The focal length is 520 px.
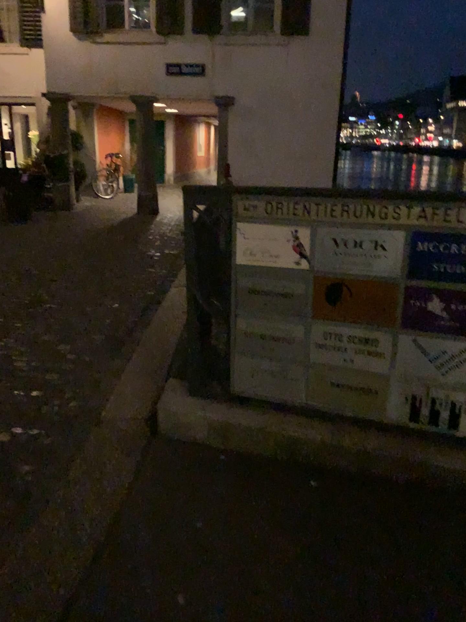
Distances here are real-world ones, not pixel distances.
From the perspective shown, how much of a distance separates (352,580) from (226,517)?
20.3 inches

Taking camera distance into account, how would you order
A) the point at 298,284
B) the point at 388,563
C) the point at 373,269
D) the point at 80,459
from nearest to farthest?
the point at 388,563
the point at 373,269
the point at 298,284
the point at 80,459

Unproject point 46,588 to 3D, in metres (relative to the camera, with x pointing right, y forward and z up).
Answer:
(-0.59, 1.64, -0.90)

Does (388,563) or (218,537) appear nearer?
(388,563)

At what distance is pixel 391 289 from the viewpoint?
199 centimetres

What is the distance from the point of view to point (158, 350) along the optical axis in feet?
12.0

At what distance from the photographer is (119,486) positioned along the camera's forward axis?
86.1 inches

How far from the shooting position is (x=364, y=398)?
216 cm

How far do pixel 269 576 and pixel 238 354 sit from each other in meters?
0.94

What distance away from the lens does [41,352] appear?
3650 millimetres

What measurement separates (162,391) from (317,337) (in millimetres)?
949

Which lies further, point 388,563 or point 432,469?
point 432,469

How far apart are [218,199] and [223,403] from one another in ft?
3.12

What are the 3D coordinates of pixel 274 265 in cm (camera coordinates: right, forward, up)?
(18, 216, 16)

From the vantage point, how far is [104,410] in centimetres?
280

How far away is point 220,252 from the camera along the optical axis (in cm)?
296

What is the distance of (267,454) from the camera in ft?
7.46

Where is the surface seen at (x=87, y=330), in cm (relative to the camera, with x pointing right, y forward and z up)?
(-117, 416, -21)

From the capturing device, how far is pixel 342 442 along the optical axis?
218 cm

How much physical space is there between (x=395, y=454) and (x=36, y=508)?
1.48 m

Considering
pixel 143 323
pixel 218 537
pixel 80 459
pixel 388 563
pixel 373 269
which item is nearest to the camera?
pixel 388 563

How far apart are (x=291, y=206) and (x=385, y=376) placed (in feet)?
2.58

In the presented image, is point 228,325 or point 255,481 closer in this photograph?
point 255,481
